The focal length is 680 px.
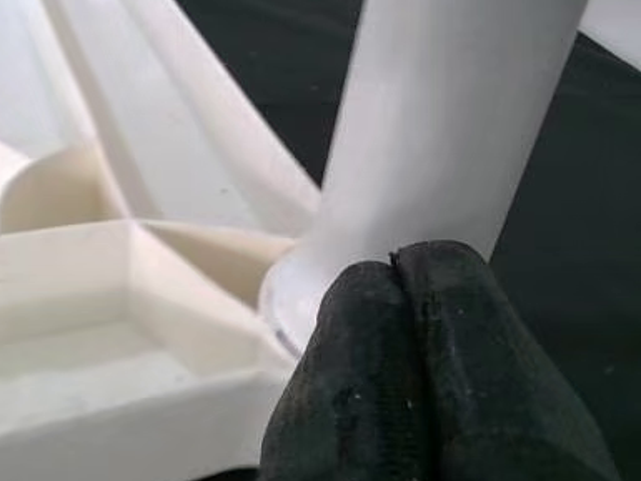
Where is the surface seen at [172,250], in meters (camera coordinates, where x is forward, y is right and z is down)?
(0.145, -0.031, 0.002)

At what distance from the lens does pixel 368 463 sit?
2.28 inches

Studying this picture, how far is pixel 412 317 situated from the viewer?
0.247 ft

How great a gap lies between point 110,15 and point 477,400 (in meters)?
0.30

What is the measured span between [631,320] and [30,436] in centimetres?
18.8

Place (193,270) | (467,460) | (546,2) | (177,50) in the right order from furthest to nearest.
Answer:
(177,50)
(193,270)
(546,2)
(467,460)

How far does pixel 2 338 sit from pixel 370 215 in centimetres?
9.1

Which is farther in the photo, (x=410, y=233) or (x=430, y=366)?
(x=410, y=233)

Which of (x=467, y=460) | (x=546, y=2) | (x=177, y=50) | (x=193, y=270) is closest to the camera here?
(x=467, y=460)

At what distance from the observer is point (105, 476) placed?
134 mm

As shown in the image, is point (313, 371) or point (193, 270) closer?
point (313, 371)

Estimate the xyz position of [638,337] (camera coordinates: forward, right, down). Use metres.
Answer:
(0.220, 0.105, 0.032)

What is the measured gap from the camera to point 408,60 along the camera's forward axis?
94 millimetres

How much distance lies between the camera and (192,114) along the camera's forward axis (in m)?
0.25

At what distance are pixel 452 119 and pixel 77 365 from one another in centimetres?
9.8

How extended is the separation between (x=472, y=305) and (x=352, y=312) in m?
0.01

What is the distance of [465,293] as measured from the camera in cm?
7.4

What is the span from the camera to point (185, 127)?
0.24 metres

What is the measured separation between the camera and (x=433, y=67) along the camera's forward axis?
0.09 metres

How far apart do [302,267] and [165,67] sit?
175mm

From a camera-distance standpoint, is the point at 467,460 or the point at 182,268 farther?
the point at 182,268

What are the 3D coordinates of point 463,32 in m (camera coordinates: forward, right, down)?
(0.089, 0.019, -0.028)

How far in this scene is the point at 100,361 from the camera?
148 millimetres
